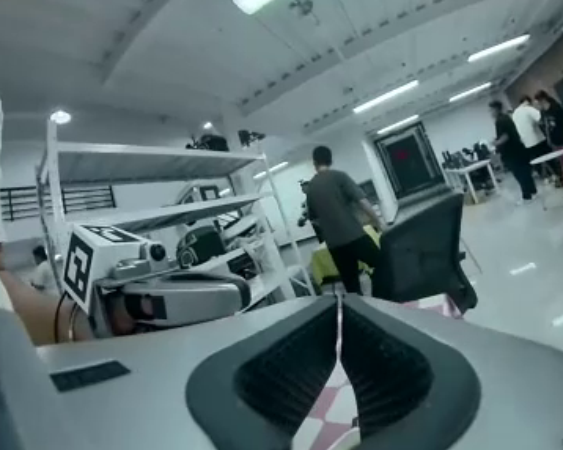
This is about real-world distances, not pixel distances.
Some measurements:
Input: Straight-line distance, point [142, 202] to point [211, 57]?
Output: Approximately 15.3 ft.
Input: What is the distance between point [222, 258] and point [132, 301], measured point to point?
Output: Approximately 5.6 ft.
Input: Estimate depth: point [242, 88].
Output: Approximately 9.5 ft.
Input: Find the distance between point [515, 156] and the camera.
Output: Approximately 7.7 ft.
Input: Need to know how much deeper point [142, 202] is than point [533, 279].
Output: Approximately 14.9 ft.
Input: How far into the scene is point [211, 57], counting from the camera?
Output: Approximately 7.0 ft.
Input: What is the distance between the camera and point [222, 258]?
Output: Approximately 6.1 ft.
